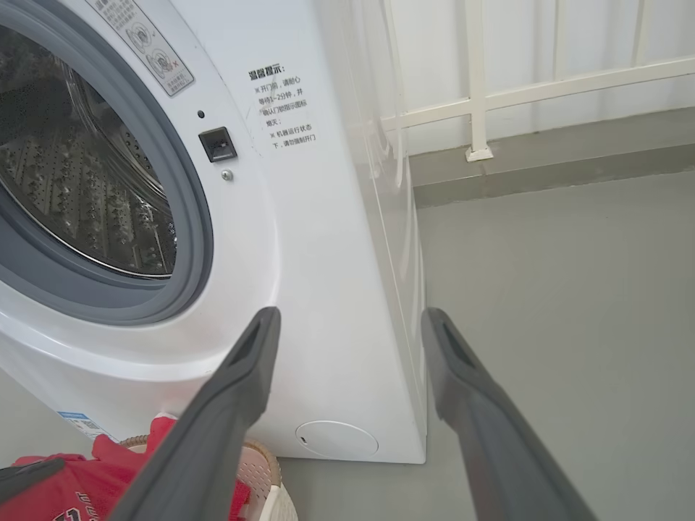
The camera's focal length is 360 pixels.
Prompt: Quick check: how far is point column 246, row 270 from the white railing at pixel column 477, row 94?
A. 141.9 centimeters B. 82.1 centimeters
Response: B. 82.1 centimeters

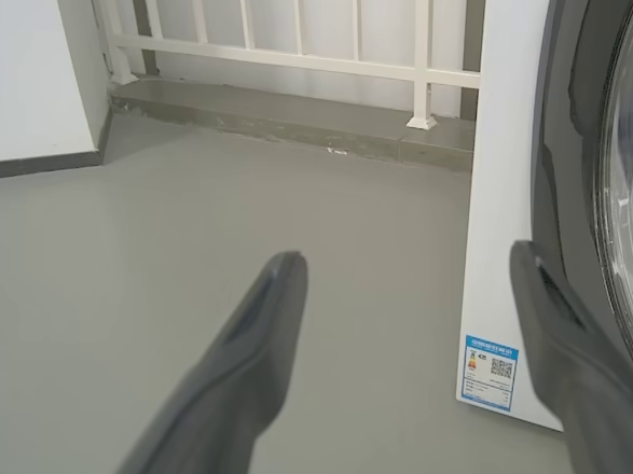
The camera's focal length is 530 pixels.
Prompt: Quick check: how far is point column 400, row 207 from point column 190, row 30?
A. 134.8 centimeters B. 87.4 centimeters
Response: B. 87.4 centimeters

